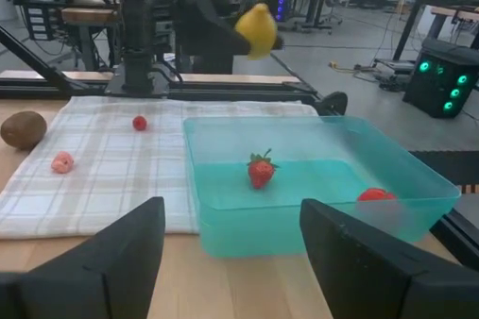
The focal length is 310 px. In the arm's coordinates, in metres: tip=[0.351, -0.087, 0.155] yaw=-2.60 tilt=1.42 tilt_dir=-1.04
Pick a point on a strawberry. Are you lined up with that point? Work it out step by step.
Strawberry: at (260, 170)
Spot straight below the gripper: below the image
Offset right in the image ≈ 0.070 m
Offset up in the image ≈ 0.245 m
Image right, in the arm's axes = (cos(yaw), sin(yaw)) = (cos(-2.60), sin(-2.60)) = (-0.857, -0.516)
Image up, in the arm's axes = (-sin(yaw), cos(yaw)) = (0.516, -0.857)
Move = offset right × image right + offset up × image up = 0.070 × (-0.857, -0.516) + 0.245 × (0.516, -0.857) = (0.066, -0.246) m
New position = tip + move = (0.351, -0.087) + (0.066, -0.246) = (0.417, -0.333) m
Distance to move = √(0.066² + (-0.246)²) = 0.255 m
Lined up (within 0.02 m)? 0.255 ≥ 0.02, so no
